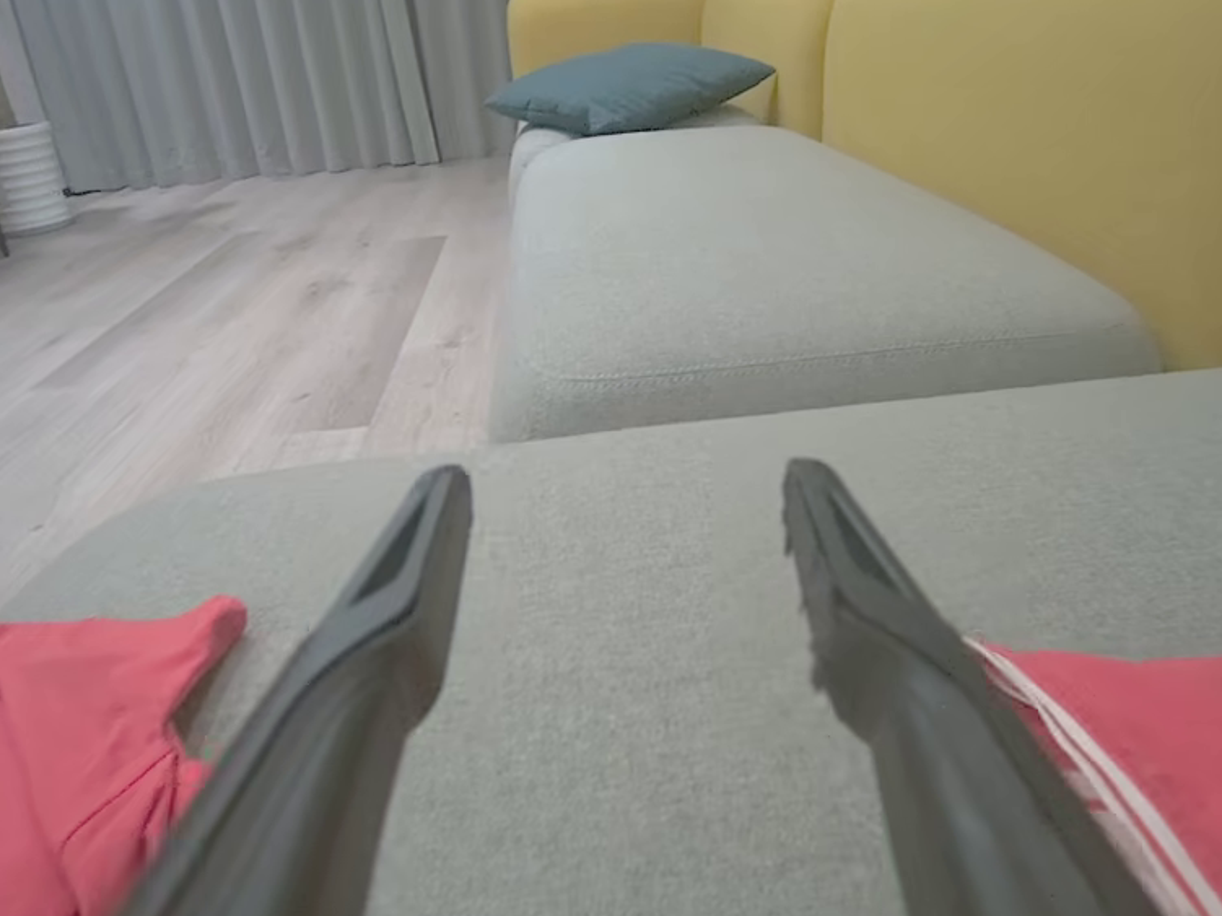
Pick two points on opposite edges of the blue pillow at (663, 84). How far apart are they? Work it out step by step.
Physical span ~ 65.4 cm
Endpoints: (487, 103), (771, 73)
Span in pixels = sqrt((771 - 487)**2 + (103 - 73)**2) = 286 px
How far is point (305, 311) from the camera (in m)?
1.86
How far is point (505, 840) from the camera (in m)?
0.23
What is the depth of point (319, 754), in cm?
6.6
